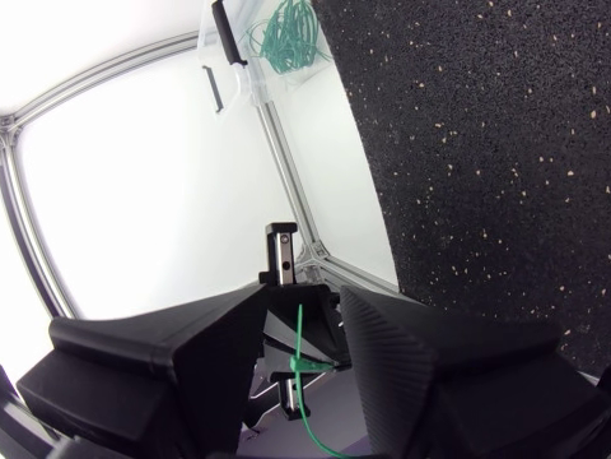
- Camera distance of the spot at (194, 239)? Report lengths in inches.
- 28.9 inches.
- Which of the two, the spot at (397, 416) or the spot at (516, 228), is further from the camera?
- Farther: the spot at (516, 228)
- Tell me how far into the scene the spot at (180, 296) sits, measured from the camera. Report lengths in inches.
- The spot at (180, 296) sits about 29.1 inches away.
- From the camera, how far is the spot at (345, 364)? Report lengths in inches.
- I'd say 5.2 inches.
